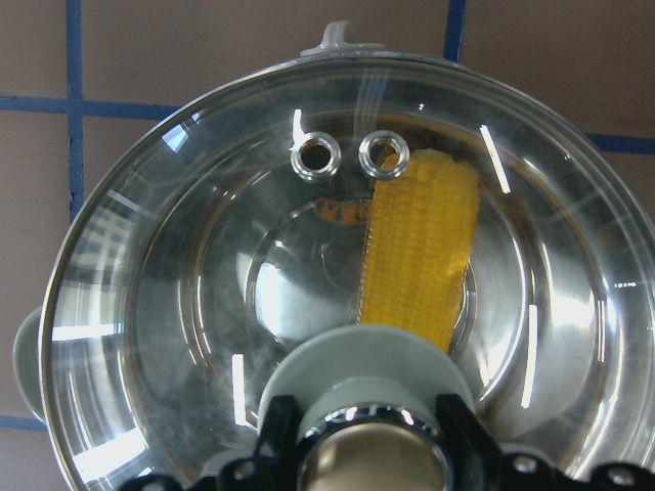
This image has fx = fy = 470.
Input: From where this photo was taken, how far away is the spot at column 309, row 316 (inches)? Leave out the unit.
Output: 11.6
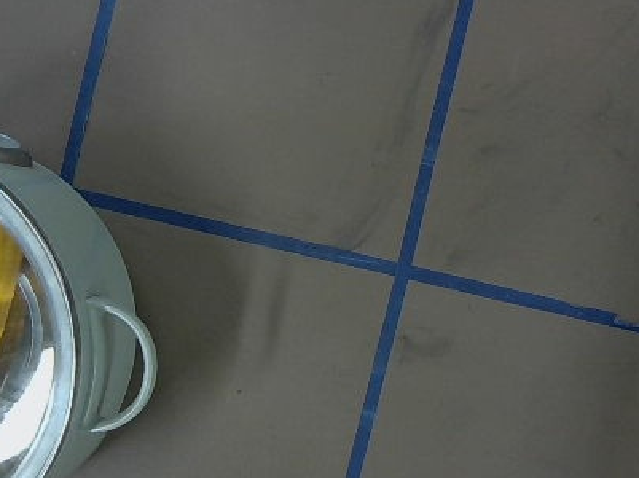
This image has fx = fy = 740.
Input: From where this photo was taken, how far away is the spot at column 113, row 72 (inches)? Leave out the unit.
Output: 20.2
